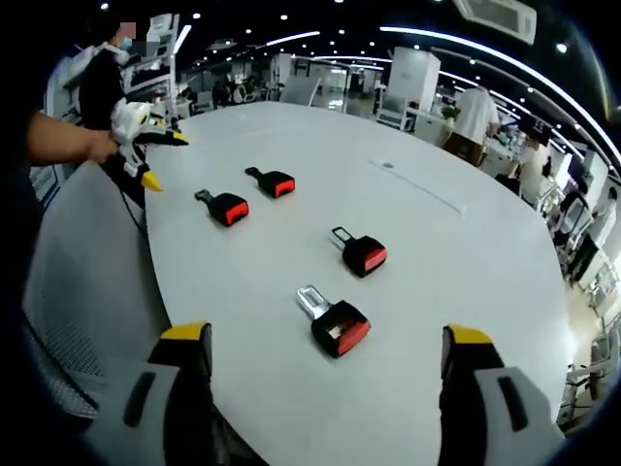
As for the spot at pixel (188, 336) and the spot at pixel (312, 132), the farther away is the spot at pixel (312, 132).
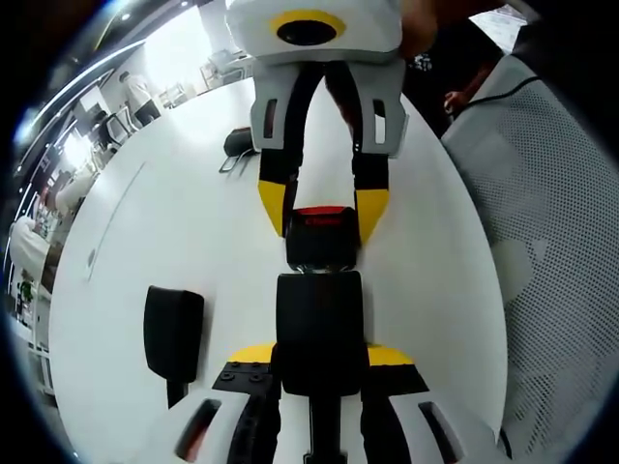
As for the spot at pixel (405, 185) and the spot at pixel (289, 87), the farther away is the spot at pixel (405, 185).
